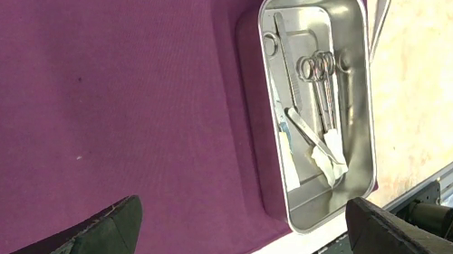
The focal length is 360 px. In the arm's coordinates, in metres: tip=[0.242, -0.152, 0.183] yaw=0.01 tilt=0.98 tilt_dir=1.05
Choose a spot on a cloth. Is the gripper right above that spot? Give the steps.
Cloth: pixel (97, 95)
Going straight down, the gripper lands at: (120, 173)
Offset right in the picture ≈ -0.016 m
Offset up in the picture ≈ 0.062 m
Picture right, in the arm's axes = (cos(yaw), sin(yaw)) = (cos(0.01), sin(0.01)) = (1.000, 0.010)
Picture up, in the arm's axes = (-sin(yaw), cos(yaw)) = (-0.010, 1.000)
Move = offset right × picture right + offset up × picture up = -0.016 × (1.000, 0.010) + 0.062 × (-0.010, 1.000) = (-0.017, 0.062) m
New position = tip + move = (0.242, -0.152) + (-0.017, 0.062) = (0.225, -0.090) m
Length of the move = √((-0.017)² + 0.062²) = 0.064 m
Lined up (within 0.02 m)? 0.064 ≥ 0.02, so no
